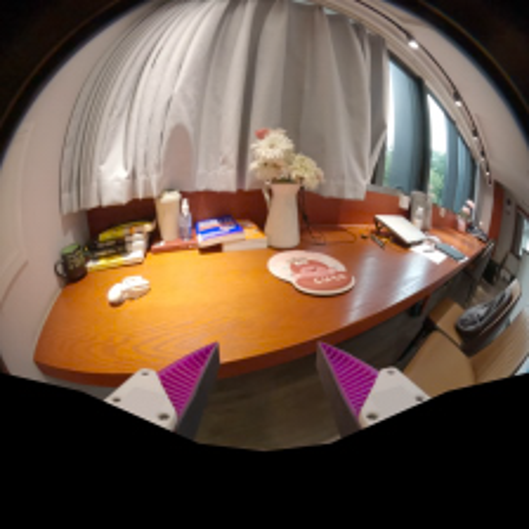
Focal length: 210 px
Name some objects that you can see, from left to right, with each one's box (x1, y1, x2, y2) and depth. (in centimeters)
- book: [85, 234, 149, 257]; 55.2 cm
- book: [87, 250, 144, 272]; 52.4 cm
- book: [97, 220, 156, 241]; 55.8 cm
- book: [151, 234, 198, 253]; 63.0 cm
- beige container: [156, 191, 182, 241]; 58.2 cm
- clear spray bottle: [179, 198, 191, 241]; 62.2 cm
- book: [196, 215, 246, 248]; 66.3 cm
- book: [222, 220, 267, 250]; 67.0 cm
- white flower: [250, 130, 293, 161]; 51.0 cm
- white flower: [250, 161, 286, 182]; 56.3 cm
- white pitcher vase: [262, 182, 300, 248]; 66.6 cm
- white flower: [290, 154, 324, 189]; 54.8 cm
- silver laptop: [373, 215, 425, 246]; 90.0 cm

